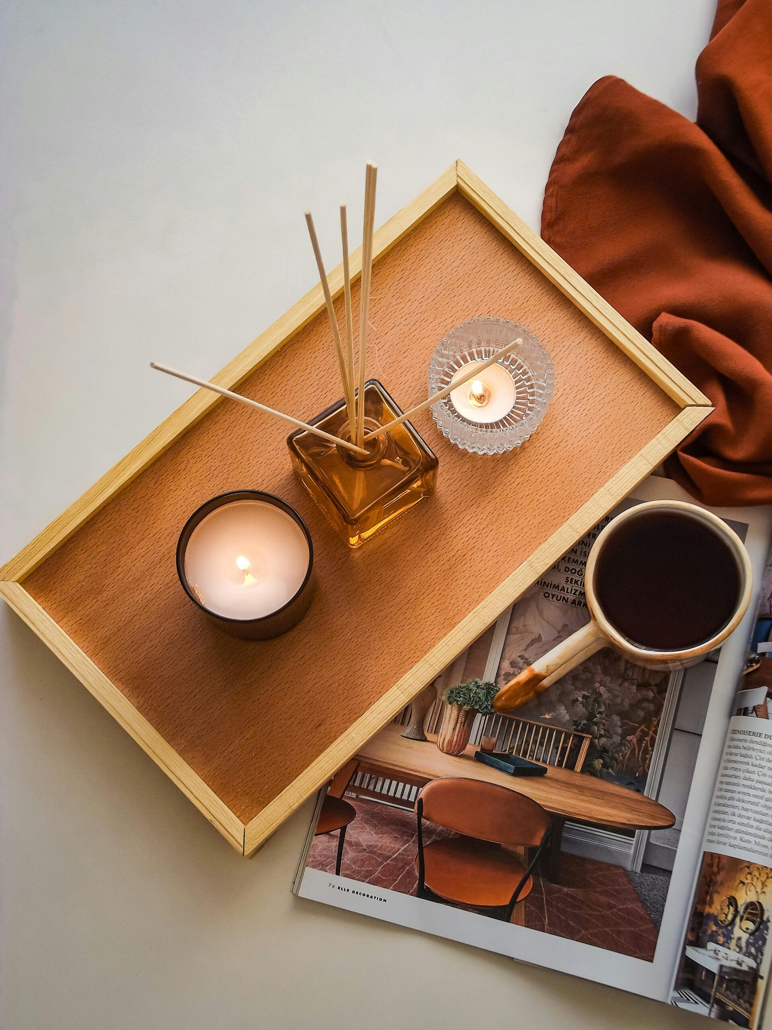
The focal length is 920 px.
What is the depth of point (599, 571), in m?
0.551
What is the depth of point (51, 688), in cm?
64.2
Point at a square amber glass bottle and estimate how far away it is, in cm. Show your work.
Location: (361, 476)
Opposite edges: (287, 439), (431, 492)
Apparent size = sqrt((431 - 287)^2 + (492 - 439)^2) = 153 px
True size: about 8.8 cm
Depth = focal length * true size / apparent size = 920 * 8.8 / 153 = 52.9 cm
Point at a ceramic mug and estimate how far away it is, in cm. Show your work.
Location: (606, 626)
Opposite edges: (497, 711), (736, 534)
Apparent size = sqrt((736 - 497)^2 + (711 - 534)^2) = 297 px
True size: about 17.6 cm
Depth = focal length * true size / apparent size = 920 * 17.6 / 297 = 54.5 cm
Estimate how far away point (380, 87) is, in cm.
71.6
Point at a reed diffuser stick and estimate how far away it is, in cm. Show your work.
Location: (364, 287)
Opposite edges: (360, 446), (370, 162)
Apparent size = sqrt((370 - 360)^2 + (446 - 162)^2) = 284 px
True size: about 12.1 cm
Depth = focal length * true size / apparent size = 920 * 12.1 / 284 = 39.2 cm
